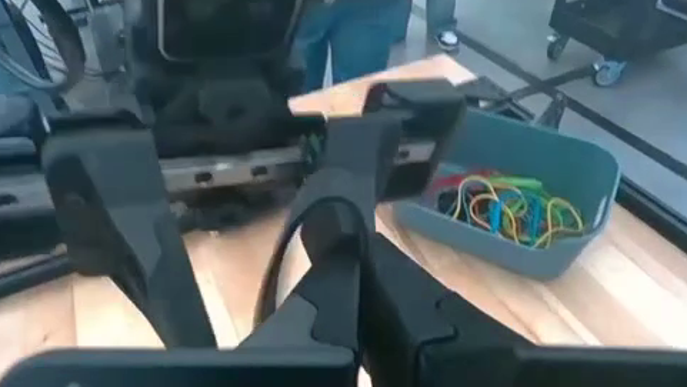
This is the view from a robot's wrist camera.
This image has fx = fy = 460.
1. What is the distance between the camera and the spot at pixel (512, 74)? I need it in centimetres.
About 225.1 centimetres.
2. Please report the distance between the lens and the spot at pixel (97, 139). I need it in centimetres.
About 12.5 centimetres.
3. Which is further off, the spot at pixel (516, 277) or the spot at pixel (417, 306)?
The spot at pixel (516, 277).
4. Do you think the spot at pixel (94, 174) or the spot at pixel (686, 332) is closer to the camera?
The spot at pixel (94, 174).
5. The spot at pixel (516, 277) from the spot at pixel (389, 270), distance? I need it in centimetres.
About 41.3 centimetres.
6. How far into the scene is the spot at pixel (389, 270), counting from the camera? I need it in centimetres.
About 8.8 centimetres.
